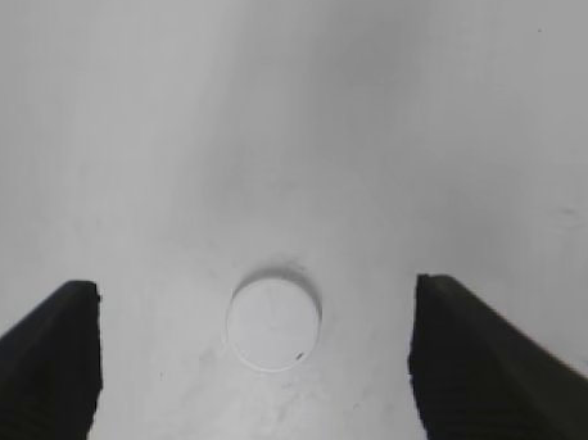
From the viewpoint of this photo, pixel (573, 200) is 265mm away.
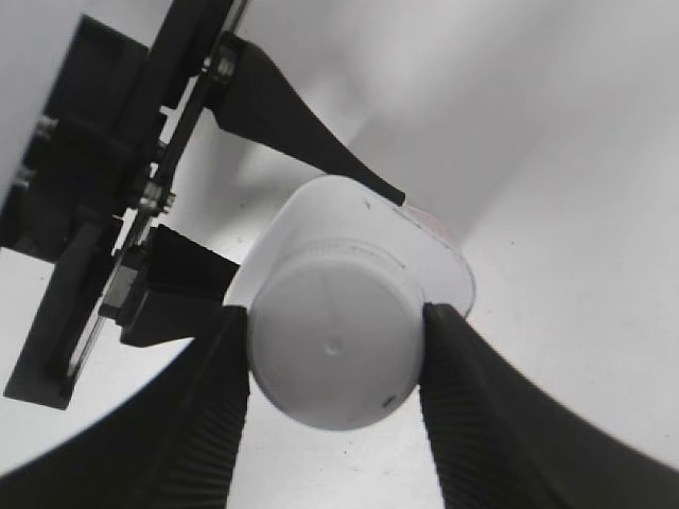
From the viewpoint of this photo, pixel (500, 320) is 229mm away.
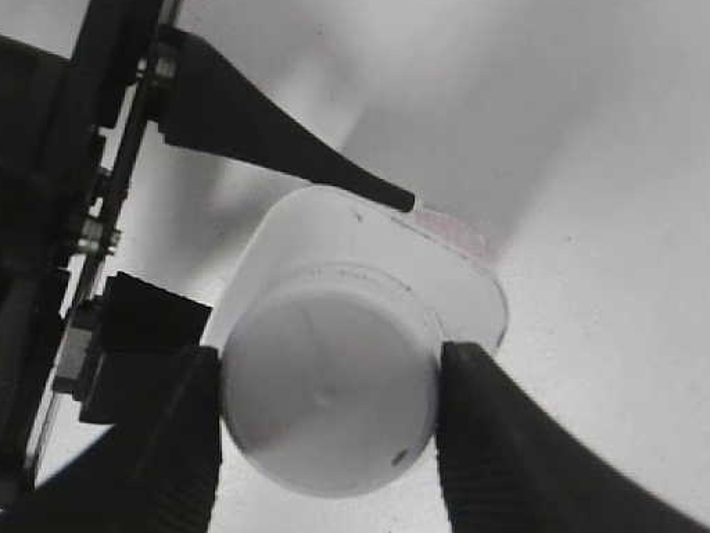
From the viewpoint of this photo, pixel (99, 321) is 172mm away.
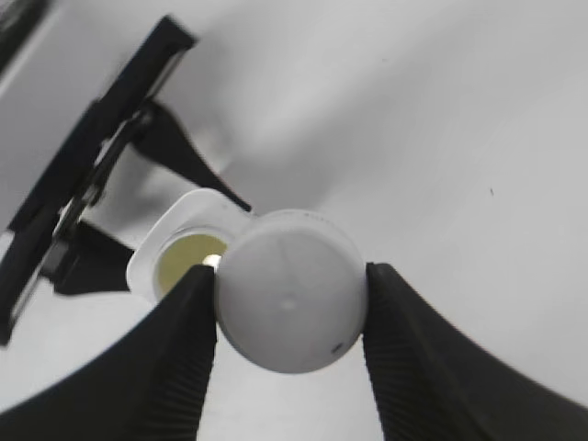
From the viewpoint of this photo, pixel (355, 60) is 290mm away.
